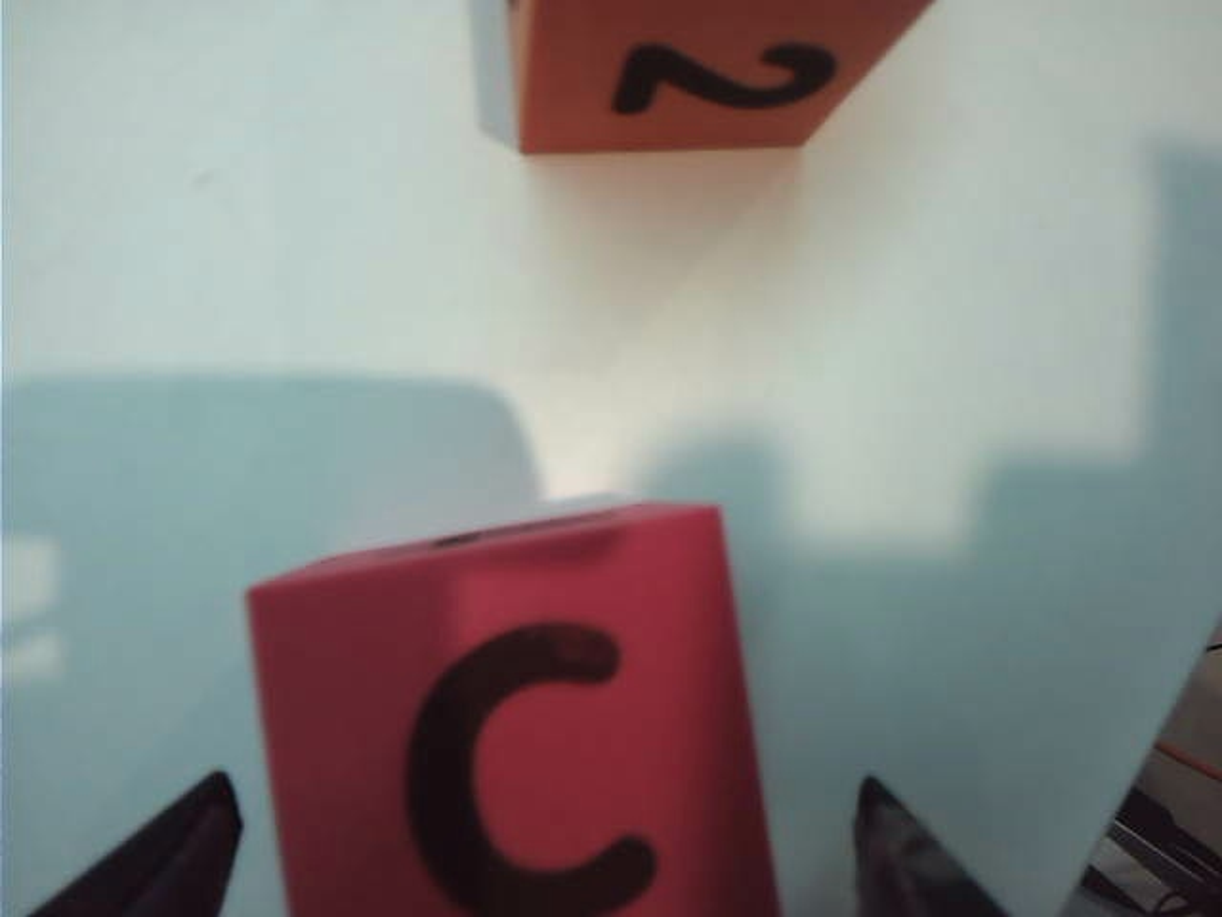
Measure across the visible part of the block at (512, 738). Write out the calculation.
True size ≈ 5.0 cm
Edges: (271, 774), (745, 705)
Size in the image = sqrt((745 - 271)^2 + (774 - 705)^2) = 479 px
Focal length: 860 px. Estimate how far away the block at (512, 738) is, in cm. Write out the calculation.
Distance = focal length * true size / size in the image = 860 * 5.0 / 479 = 9.0 cm
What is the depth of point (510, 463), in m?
0.142
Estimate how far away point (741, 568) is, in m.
0.148
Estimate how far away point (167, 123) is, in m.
0.136
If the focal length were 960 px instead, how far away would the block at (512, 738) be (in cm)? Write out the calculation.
Distance = focal length * true size / size in the image = 960 * 5.0 / 479 = 10.0 cm
